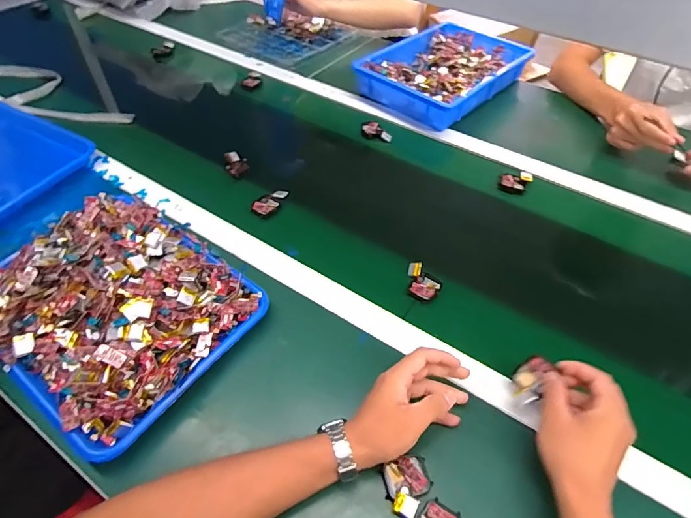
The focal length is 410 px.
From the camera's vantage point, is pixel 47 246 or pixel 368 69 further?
pixel 368 69

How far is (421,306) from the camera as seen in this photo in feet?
1.79

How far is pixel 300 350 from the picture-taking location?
1.634 ft

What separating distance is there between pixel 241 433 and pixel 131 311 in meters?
0.18

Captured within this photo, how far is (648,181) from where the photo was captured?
0.73m

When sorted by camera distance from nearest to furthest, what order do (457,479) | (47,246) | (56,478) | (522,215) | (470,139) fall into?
(457,479), (47,246), (56,478), (470,139), (522,215)

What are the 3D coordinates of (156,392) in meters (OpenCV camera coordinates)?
(-0.203, 0.143, 0.443)

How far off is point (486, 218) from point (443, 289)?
768 millimetres

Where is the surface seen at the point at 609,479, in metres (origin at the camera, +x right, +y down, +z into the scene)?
(0.229, 0.192, 0.356)

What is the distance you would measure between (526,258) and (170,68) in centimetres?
114.9

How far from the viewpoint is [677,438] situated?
44.6 centimetres

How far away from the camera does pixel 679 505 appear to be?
1.530 feet

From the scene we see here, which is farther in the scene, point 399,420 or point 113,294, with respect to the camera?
point 113,294

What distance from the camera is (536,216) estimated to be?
114.6 centimetres

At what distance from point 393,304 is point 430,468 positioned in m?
0.20

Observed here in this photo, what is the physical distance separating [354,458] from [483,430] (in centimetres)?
15.9

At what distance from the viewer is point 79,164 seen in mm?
684

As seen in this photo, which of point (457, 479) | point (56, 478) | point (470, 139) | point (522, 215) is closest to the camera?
point (457, 479)

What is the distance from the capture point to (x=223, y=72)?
4.346 ft

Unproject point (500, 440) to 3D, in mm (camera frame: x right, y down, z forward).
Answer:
(166, 194, 439)

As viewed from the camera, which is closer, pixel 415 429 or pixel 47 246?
pixel 415 429

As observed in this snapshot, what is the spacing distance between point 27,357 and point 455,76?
881 mm

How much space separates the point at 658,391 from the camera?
0.46 metres
